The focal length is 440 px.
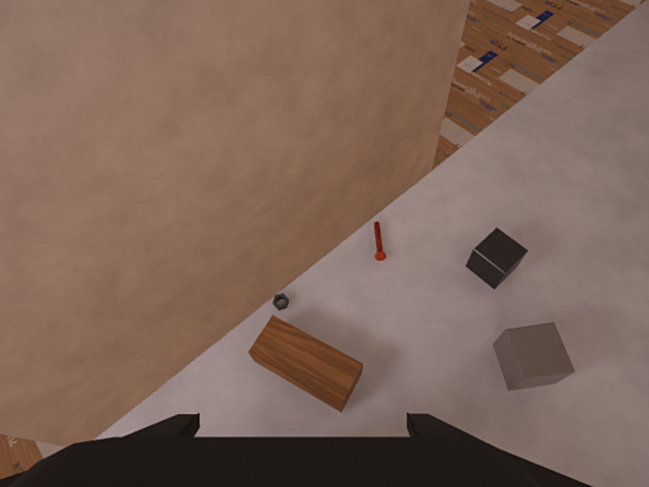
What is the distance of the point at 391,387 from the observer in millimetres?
360

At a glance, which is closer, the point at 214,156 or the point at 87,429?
the point at 214,156

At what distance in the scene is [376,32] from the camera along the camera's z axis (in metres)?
0.735

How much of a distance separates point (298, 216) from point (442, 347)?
0.613 m

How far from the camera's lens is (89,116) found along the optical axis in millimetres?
495

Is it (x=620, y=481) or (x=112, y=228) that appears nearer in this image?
(x=620, y=481)

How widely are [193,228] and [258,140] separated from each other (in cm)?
18.4

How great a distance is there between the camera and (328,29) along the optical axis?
0.656 meters

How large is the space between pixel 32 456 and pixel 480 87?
1.596 meters

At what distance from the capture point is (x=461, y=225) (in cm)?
43.5

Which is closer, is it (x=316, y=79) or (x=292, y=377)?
(x=292, y=377)

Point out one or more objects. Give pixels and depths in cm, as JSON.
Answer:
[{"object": "bolt", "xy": [378, 240], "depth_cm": 42.4}, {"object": "nut", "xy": [281, 305], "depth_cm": 39.6}, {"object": "block", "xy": [306, 362], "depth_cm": 34.8}]

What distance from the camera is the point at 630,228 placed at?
422 millimetres

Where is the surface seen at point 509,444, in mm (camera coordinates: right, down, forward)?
(140, 153, 334)

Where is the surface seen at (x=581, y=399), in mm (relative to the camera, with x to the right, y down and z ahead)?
(203, 123, 347)

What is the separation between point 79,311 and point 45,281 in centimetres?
9.9

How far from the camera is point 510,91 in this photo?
1446mm

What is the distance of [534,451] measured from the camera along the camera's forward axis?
33.0 centimetres
